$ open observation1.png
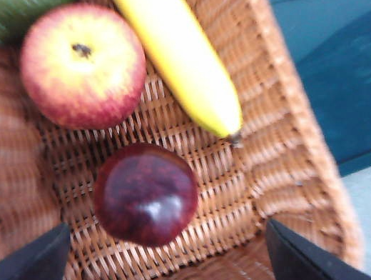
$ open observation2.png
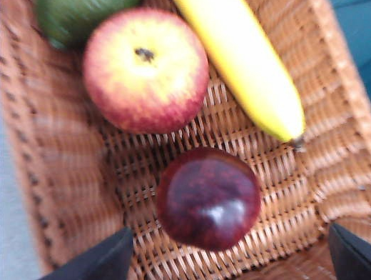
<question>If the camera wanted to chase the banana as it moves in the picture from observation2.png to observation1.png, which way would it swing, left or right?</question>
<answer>left</answer>
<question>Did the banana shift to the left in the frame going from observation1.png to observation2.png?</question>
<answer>no</answer>
